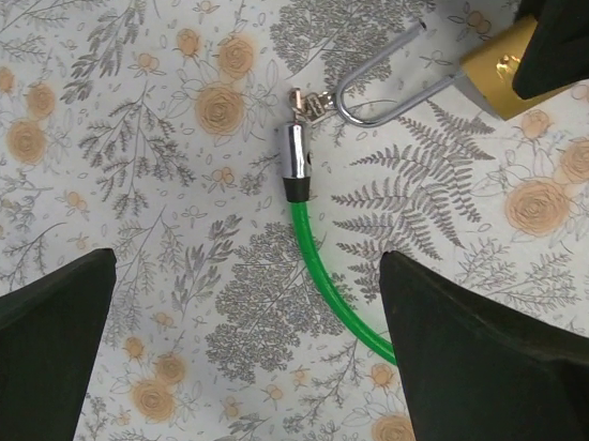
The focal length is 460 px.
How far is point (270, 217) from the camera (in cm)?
36.6
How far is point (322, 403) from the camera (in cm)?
39.1
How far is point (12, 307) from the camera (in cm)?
9.4
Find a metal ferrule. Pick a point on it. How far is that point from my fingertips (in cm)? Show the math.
Where the fingertips would meet: at (247, 256), depth ≈ 14.9 cm
Metal ferrule: at (293, 139), depth ≈ 32.8 cm
Ahead = object depth - fingertip depth = 32.8 - 14.9 = 17.9 cm
Right of the fingertips ≈ 3.1 cm
Down from the fingertips ≈ -6.1 cm
Distance = √(ahead² + right² + down²) = √(17.9² + 3.1² + (-6.1)²) = 19.2 cm
